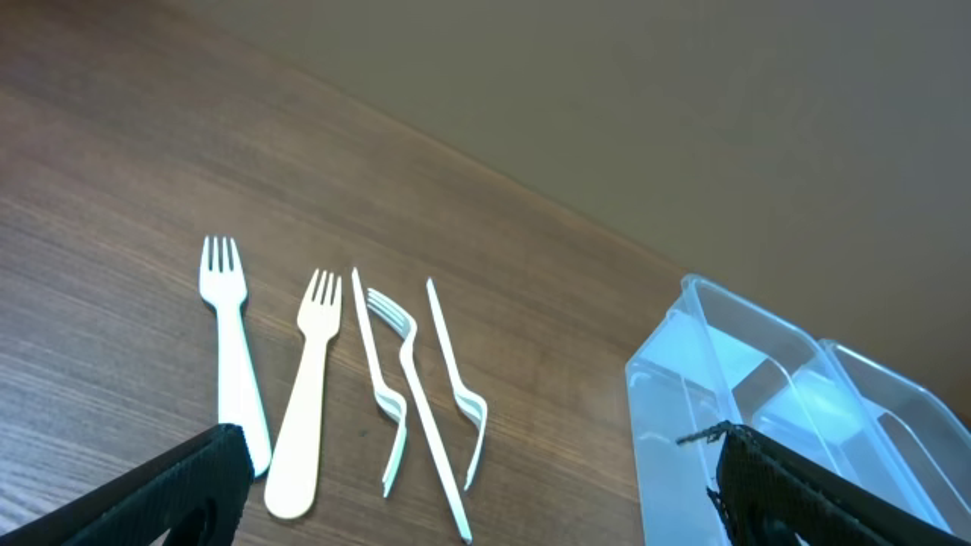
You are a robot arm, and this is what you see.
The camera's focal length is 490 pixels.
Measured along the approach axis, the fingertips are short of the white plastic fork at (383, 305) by 233 millimetres.
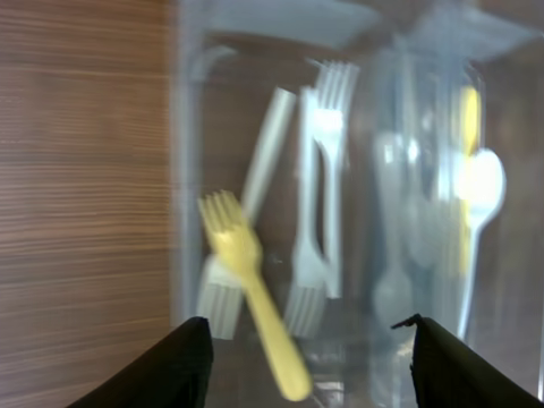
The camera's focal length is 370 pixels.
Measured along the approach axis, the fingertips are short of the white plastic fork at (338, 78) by 215 millimetres.
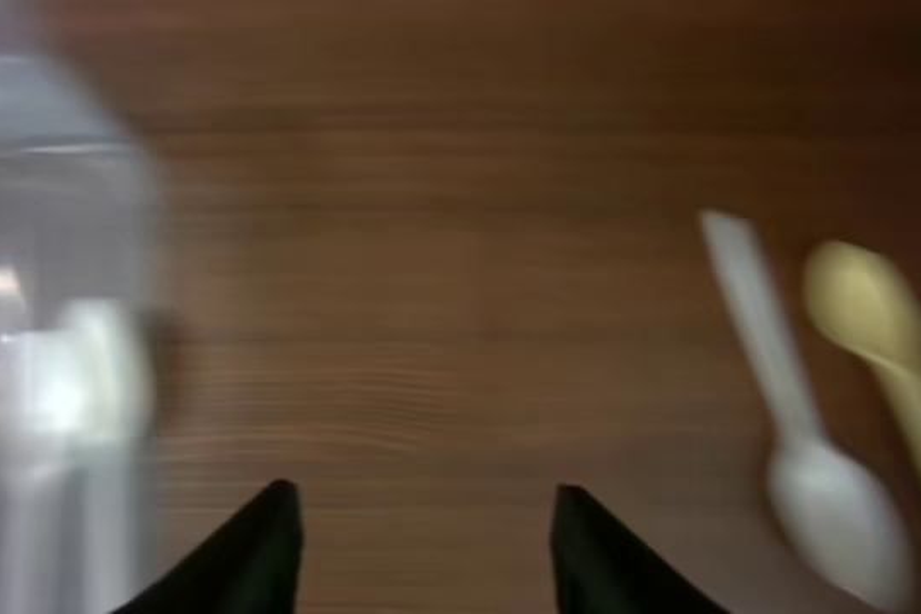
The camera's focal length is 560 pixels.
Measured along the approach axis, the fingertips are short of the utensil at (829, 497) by 106 millimetres.
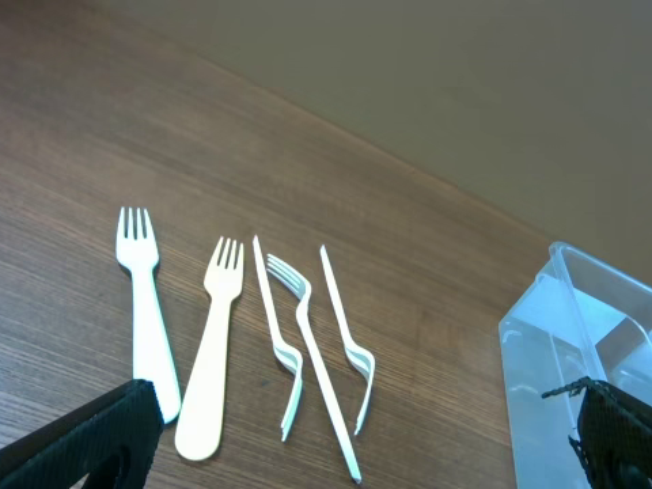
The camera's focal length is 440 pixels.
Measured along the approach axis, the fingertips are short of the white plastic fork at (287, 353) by 157 millimetres.
